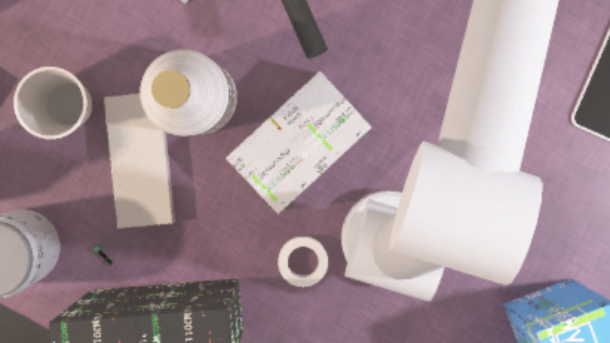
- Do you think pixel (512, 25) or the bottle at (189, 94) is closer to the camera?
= pixel (512, 25)
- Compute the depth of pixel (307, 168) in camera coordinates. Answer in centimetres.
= 126
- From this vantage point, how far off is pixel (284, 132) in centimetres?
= 126
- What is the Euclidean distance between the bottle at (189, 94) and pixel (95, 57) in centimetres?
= 32
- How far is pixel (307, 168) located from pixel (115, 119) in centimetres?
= 20
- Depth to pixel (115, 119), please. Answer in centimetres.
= 130
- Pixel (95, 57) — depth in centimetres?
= 132
